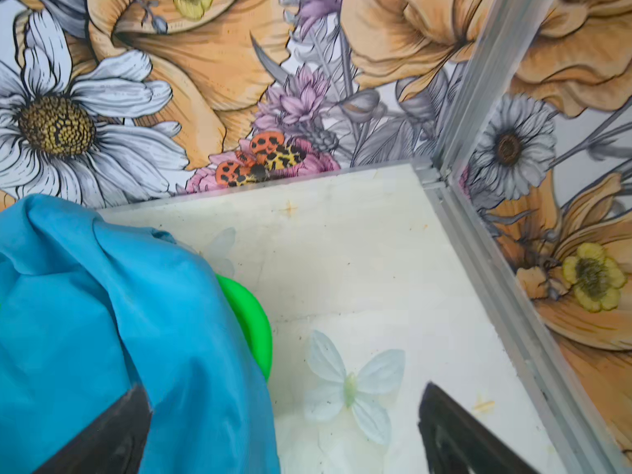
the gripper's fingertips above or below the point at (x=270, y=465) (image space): above
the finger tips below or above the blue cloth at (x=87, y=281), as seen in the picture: below
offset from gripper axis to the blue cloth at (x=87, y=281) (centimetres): left by 23.8; down by 10.3
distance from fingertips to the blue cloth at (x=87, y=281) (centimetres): 33.4
